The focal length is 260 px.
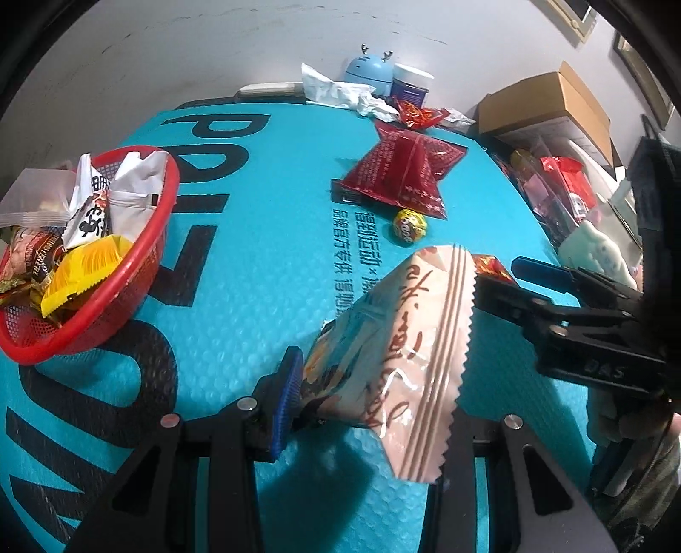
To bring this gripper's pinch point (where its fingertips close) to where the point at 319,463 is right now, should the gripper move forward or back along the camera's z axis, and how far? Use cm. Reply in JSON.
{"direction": "back", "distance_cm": 2.0}

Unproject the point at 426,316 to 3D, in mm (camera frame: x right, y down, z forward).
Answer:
(23, 7, 66)

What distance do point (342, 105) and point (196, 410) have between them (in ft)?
1.420

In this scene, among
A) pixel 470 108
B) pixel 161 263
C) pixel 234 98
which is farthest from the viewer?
pixel 470 108

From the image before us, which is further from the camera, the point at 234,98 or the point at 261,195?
the point at 234,98

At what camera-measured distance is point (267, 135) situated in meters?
0.269

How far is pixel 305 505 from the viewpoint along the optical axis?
0.096 meters

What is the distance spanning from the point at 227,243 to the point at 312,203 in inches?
3.08

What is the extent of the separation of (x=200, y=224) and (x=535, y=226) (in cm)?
37.0

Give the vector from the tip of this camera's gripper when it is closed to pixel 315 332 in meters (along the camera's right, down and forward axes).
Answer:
(-0.013, -0.009, 0.019)

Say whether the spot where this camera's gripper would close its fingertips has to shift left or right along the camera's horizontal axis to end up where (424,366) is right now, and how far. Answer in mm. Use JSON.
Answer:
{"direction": "right", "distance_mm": 22}

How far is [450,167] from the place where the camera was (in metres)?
0.206

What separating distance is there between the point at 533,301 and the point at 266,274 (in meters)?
0.153

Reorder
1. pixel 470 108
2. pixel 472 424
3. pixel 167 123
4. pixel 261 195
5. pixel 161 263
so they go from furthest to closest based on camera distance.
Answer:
1. pixel 470 108
2. pixel 167 123
3. pixel 261 195
4. pixel 161 263
5. pixel 472 424

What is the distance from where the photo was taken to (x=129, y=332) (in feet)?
0.405

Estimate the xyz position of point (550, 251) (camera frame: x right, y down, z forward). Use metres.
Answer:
(0.257, -0.044, 0.238)

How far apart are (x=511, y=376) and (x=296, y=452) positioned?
15.4cm

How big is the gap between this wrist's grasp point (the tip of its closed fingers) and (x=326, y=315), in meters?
0.033

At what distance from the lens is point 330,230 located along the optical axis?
0.196 meters

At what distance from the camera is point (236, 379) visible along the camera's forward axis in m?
0.126

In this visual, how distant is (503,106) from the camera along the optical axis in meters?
0.331

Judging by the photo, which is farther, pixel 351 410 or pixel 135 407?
pixel 135 407

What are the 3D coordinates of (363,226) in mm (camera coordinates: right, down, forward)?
(20, -49, 205)

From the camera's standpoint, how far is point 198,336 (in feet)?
0.439

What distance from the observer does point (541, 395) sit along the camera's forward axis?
0.479 ft

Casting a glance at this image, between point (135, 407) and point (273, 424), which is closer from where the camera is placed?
point (273, 424)

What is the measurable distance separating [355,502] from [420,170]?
231mm
